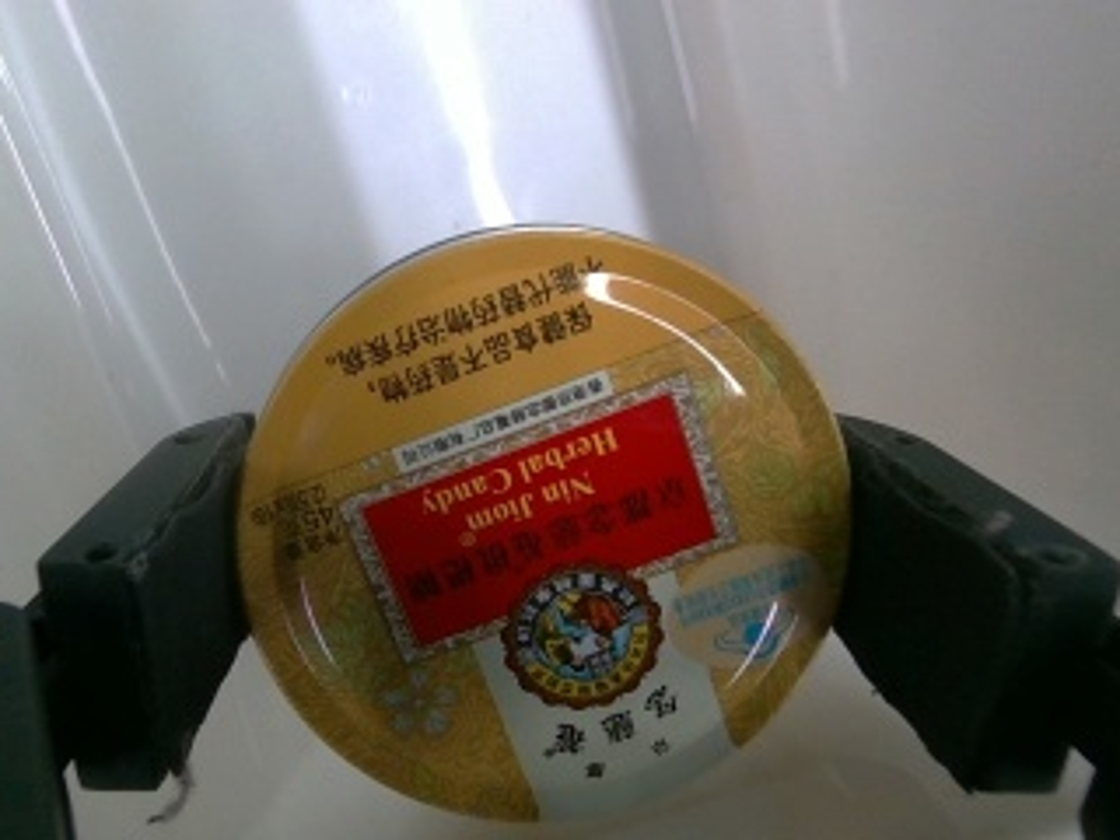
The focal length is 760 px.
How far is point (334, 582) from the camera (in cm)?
7.3
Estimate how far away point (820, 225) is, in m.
0.19
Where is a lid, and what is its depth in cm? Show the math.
Pixel: (547, 488)
Edges: (239, 523), (845, 523)
Apparent span = 845 - 239 = 606 px
Real span ≈ 5.9 cm
Depth = focal length · real span / apparent span = 760 · 5.9 / 606 = 7.4 cm
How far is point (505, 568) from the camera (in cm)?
7.3
